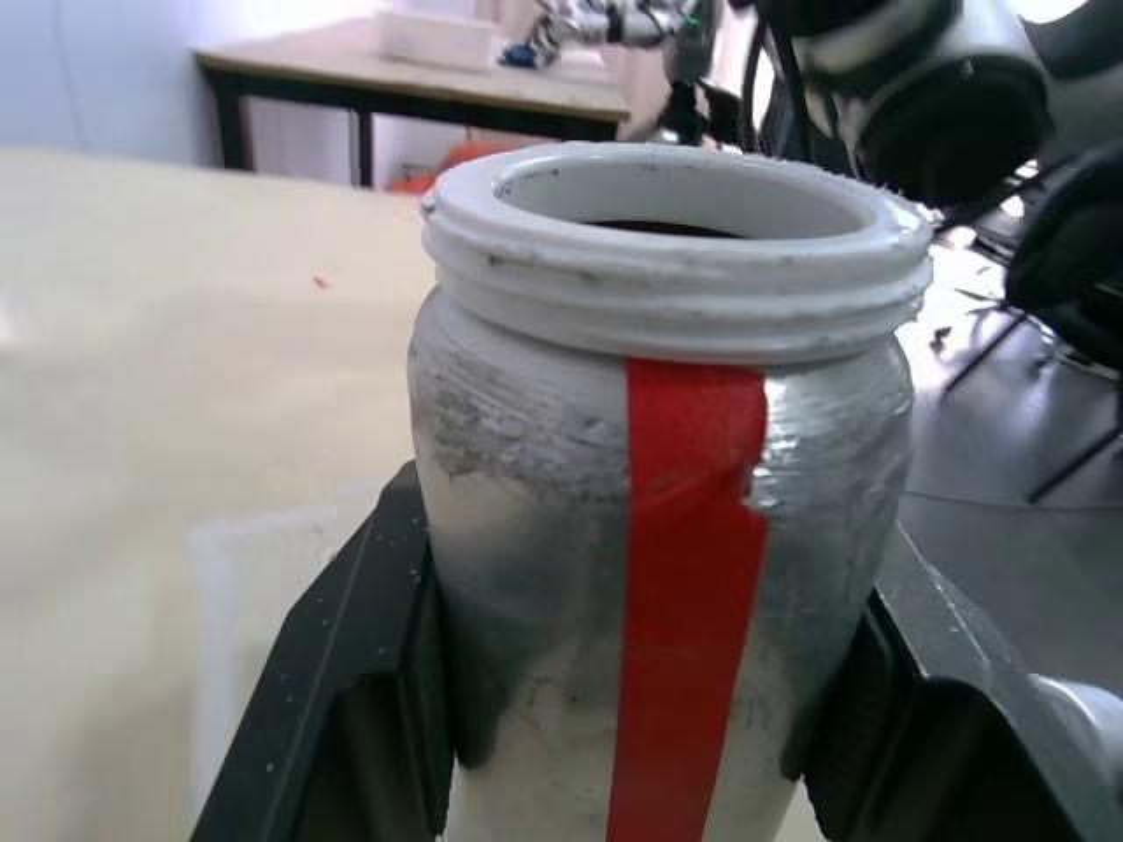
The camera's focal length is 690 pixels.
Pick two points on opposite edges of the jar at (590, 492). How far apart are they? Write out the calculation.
Actual span ≈ 4.2 cm
Edges: (422, 492), (899, 492)
Span in pixels = 899 - 422 = 477 px
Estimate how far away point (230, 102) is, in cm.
112.1
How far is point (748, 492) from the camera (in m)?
0.054
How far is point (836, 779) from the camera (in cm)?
6.6
